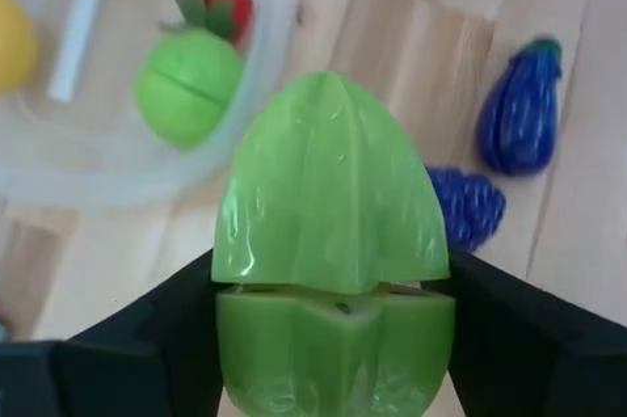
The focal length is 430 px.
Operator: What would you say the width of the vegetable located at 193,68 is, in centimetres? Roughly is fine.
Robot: I'd say 4 centimetres.
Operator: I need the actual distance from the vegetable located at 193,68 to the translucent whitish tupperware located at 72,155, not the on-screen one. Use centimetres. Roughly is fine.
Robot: 9 centimetres or so.
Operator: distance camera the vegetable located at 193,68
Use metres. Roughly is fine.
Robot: About 0.17 metres from the camera.
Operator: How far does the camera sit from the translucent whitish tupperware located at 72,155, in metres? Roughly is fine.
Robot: Depth: 0.22 metres.
